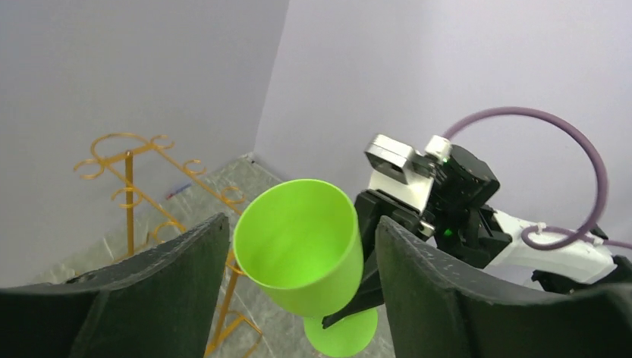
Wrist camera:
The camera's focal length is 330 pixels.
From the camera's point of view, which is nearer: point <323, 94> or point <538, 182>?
Point <538, 182>.
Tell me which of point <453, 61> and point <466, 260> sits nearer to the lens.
Point <466, 260>.
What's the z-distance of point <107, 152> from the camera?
Approximately 632 mm.
